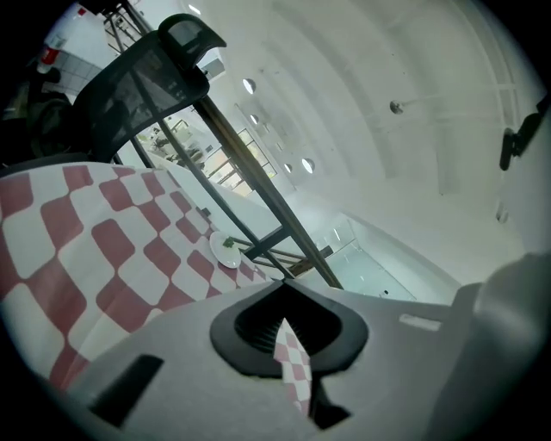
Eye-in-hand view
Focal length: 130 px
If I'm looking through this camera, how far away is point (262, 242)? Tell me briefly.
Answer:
Maybe 70.4 cm.
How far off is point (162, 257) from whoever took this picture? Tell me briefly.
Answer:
The camera is 24.1 cm from point (162, 257).
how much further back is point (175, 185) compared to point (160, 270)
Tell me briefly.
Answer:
That's about 19.8 cm.
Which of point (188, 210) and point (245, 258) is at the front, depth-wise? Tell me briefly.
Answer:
Point (188, 210) is in front.
